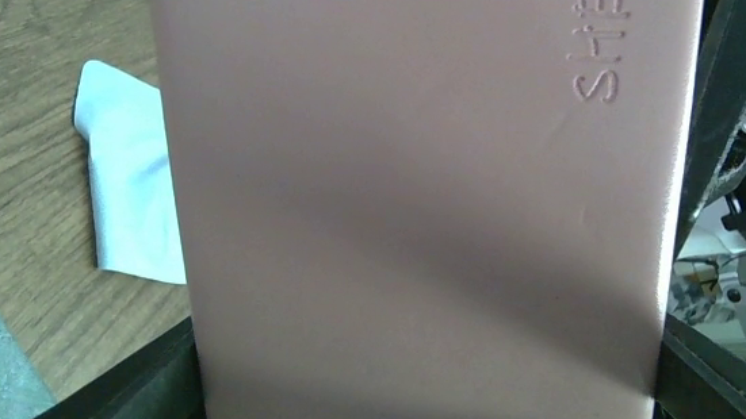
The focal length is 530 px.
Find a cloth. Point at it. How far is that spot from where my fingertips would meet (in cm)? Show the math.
Where the fingertips would meet: pixel (427, 339), depth ≈ 9.5 cm
Cloth: pixel (118, 108), depth ≈ 34.9 cm
Ahead = object depth − fingertip depth = 34.9 − 9.5 = 25.4 cm
Right of the fingertips ≈ -20.3 cm
Down from the fingertips ≈ -6.0 cm
Total distance = √(ahead² + right² + down²) = √(25.4² + (-20.3)² + (-6.0)²) = 33.1 cm
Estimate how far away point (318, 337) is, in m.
0.074
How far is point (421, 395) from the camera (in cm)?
7.6
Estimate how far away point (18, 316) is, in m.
0.264
